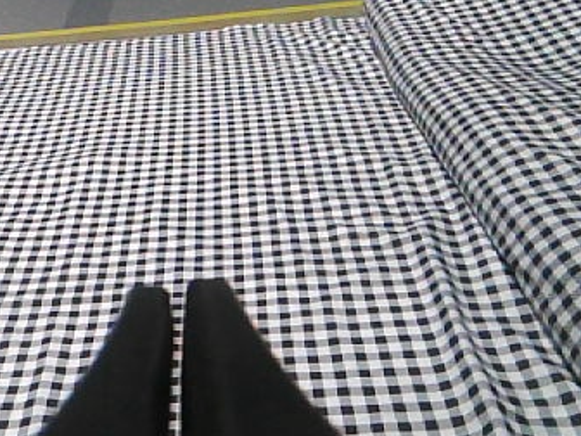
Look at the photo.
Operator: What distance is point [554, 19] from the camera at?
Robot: I'd say 122.8 cm.
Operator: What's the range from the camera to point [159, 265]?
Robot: Approximately 91.0 cm.
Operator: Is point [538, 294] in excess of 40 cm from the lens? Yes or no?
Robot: yes
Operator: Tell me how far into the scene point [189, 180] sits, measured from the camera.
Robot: The depth is 105.2 cm.
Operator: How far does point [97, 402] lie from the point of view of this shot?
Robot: 8.7 cm or so.
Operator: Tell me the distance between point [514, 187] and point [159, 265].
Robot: I'd say 36.6 cm.
